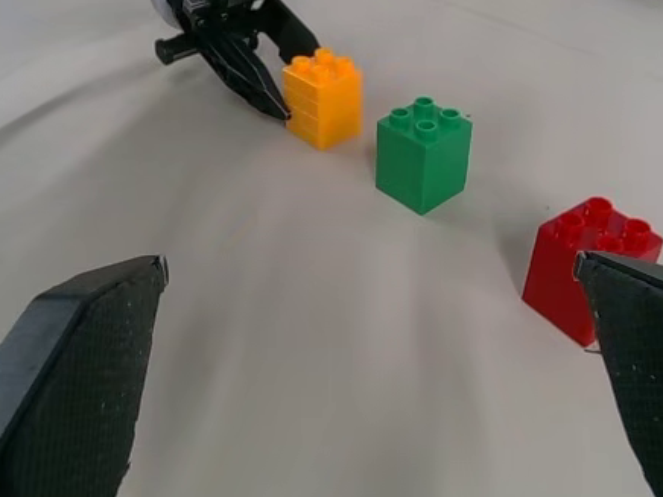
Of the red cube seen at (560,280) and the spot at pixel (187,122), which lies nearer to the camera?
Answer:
The red cube seen at (560,280)
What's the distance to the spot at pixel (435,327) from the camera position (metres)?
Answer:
0.233 m
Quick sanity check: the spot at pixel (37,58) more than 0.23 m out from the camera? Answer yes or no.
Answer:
Yes
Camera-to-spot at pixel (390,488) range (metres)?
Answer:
0.186 m
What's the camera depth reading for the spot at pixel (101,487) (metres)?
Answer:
0.075 m
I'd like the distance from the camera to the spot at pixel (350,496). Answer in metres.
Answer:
0.185 m
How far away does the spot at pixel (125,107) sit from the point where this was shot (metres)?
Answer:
0.379 m
